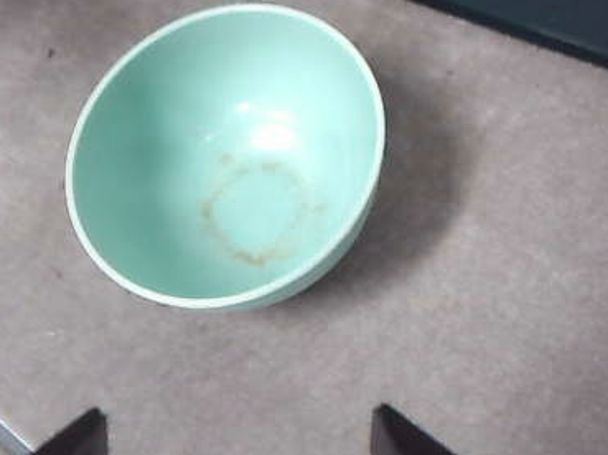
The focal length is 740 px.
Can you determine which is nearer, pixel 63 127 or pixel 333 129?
pixel 333 129

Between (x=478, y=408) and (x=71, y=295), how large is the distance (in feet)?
0.57

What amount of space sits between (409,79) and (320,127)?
1.89 inches

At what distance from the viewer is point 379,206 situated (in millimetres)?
307

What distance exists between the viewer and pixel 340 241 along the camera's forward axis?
0.24m

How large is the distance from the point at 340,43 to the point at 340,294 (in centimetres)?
9.6

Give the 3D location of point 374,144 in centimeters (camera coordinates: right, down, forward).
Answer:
(2.4, -2.8, 25.8)

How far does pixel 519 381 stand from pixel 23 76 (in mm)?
275

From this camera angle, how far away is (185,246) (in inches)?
11.91

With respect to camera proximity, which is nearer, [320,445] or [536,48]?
[320,445]

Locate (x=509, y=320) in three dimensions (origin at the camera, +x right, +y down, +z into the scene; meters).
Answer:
(0.074, 0.034, 0.278)

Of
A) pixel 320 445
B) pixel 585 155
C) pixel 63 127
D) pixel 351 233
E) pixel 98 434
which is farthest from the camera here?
pixel 63 127

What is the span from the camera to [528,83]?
0.31 m

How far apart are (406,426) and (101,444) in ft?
0.16

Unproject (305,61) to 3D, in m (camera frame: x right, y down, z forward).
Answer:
(0.000, -0.063, 0.287)

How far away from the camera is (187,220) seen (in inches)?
12.21

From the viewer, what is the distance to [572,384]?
10.44 inches

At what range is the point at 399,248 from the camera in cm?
29.8

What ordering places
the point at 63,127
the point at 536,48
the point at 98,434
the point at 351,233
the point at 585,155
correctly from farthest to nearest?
1. the point at 63,127
2. the point at 536,48
3. the point at 585,155
4. the point at 351,233
5. the point at 98,434

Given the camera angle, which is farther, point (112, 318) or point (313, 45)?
point (112, 318)

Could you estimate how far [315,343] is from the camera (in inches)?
11.40

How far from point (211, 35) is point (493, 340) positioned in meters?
0.15

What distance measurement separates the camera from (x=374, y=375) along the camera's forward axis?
280 mm
